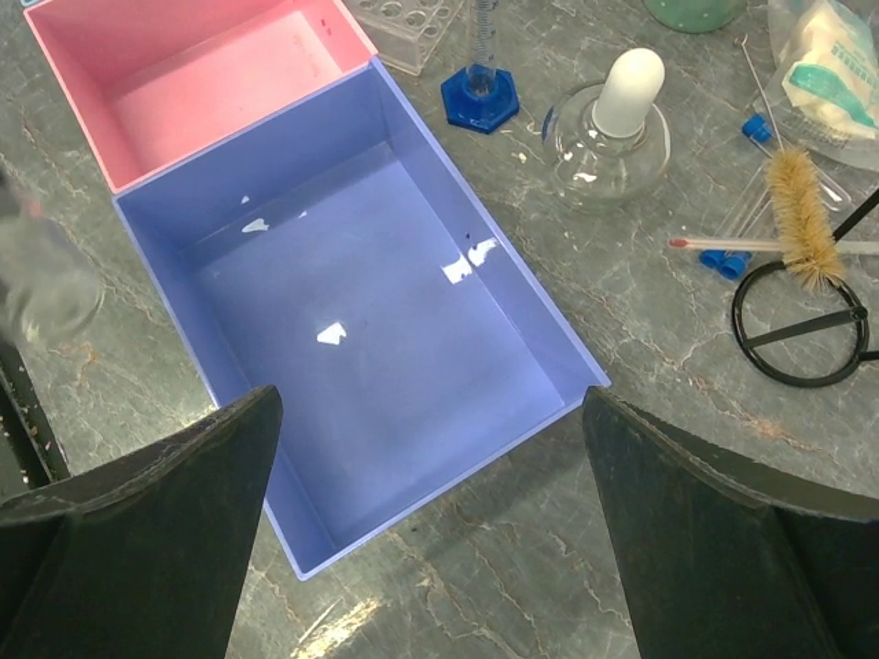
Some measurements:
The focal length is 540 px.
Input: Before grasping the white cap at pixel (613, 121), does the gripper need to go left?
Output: no
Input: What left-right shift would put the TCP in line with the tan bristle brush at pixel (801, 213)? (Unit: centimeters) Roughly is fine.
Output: right 22cm
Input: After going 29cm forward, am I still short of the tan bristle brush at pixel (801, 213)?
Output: no
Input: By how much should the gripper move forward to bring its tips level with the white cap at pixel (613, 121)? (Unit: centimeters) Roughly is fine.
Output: around 19cm
